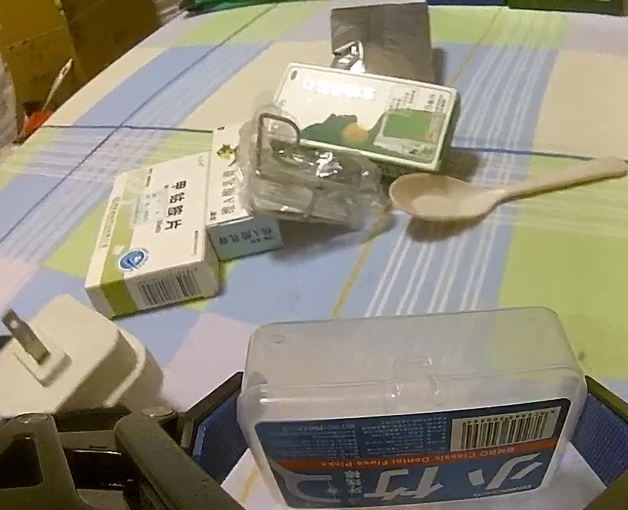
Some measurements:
[INFO] 3D dist pixel 177,505 to pixel 339,238 (m): 0.25
[INFO] 3D dist pixel 134,77 to pixel 476,420 (m): 0.57
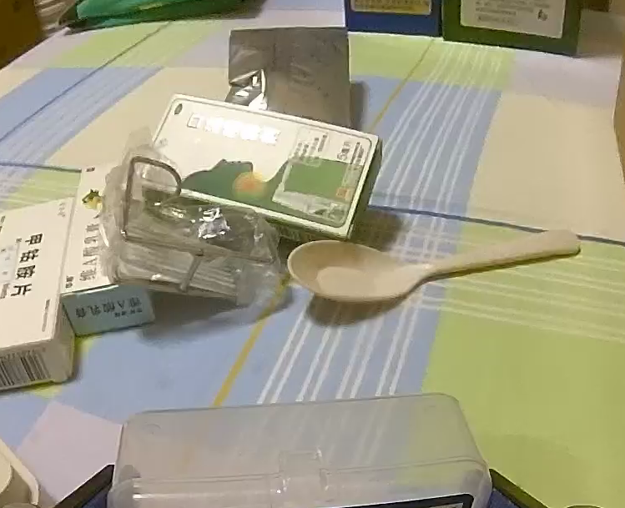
[INFO] 3D dist pixel 322,320 to pixel 538,455 (m): 0.11
[INFO] 3D dist pixel 610,208 to pixel 113,328 (m): 0.27
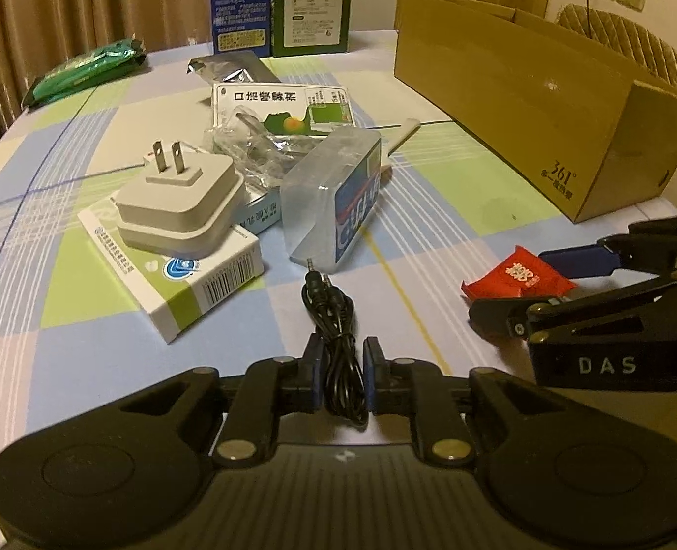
[INFO] 3D dist pixel 468,233 to pixel 435,348 (m): 0.10
[INFO] 3D dist pixel 563,307 to pixel 653,213 (m): 0.30
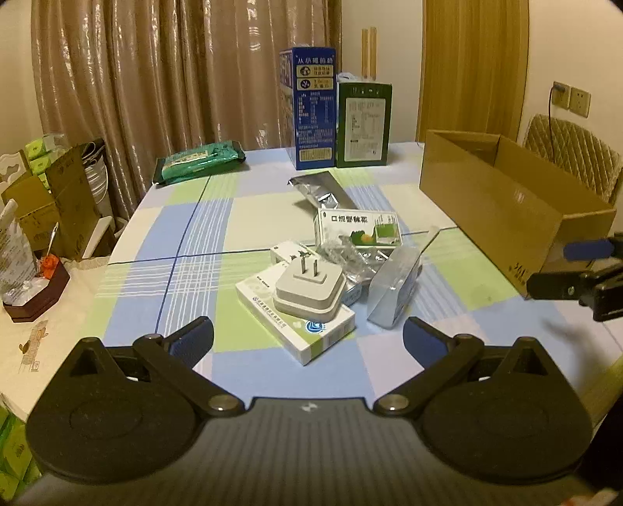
[INFO] 3D dist pixel 268,27 to pixel 92,96 (m): 1.00
[INFO] 3D dist pixel 538,199 to pixel 92,220 (m): 1.50
